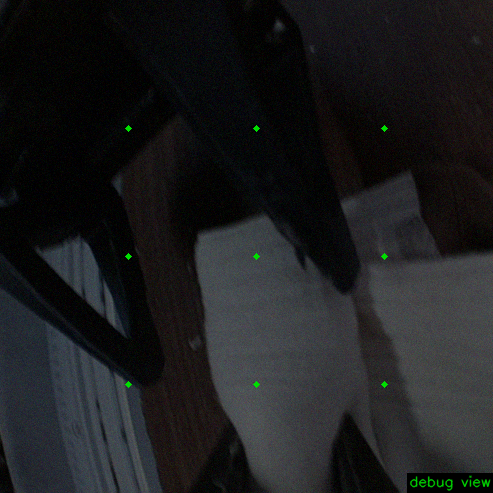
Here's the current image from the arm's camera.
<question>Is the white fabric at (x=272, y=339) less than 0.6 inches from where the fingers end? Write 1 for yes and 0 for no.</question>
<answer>0</answer>
